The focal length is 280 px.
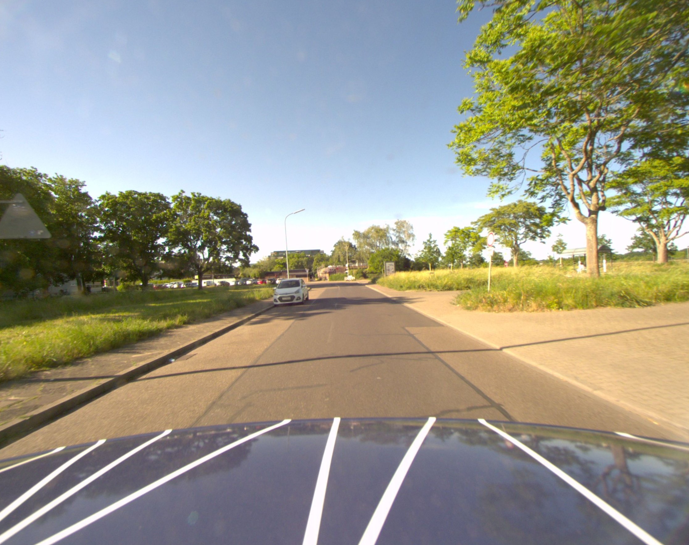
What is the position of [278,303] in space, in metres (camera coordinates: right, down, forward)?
(-3.62, 1.69, 15.15)

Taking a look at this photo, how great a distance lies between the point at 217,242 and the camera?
124 ft

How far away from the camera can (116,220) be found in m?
38.5

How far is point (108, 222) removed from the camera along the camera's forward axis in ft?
130

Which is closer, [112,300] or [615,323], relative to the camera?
[615,323]

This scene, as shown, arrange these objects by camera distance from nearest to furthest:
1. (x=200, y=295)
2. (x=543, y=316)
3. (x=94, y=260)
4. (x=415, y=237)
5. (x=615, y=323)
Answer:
(x=615, y=323)
(x=543, y=316)
(x=200, y=295)
(x=94, y=260)
(x=415, y=237)

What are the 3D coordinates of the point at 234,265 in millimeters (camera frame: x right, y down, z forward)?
(-15162, -897, 38454)

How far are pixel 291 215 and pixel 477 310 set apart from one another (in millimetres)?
24636

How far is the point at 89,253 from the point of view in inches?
1595

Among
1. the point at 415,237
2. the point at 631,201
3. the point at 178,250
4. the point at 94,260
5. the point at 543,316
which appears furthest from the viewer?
the point at 415,237

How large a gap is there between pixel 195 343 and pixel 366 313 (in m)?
6.66

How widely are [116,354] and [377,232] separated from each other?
61.9 meters

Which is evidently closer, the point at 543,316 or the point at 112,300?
the point at 543,316

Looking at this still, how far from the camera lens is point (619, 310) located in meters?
8.81

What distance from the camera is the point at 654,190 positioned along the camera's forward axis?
26684 millimetres

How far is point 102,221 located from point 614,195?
6533 centimetres

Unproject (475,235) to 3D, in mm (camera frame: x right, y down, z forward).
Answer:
(26546, -7365, 58034)

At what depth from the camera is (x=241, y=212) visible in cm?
4030

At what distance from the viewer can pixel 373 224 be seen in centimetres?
6687

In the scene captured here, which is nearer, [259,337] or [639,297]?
[259,337]

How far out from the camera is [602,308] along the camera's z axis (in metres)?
9.03

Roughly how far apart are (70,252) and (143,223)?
38.4ft

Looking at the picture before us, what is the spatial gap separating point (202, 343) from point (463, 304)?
961 cm
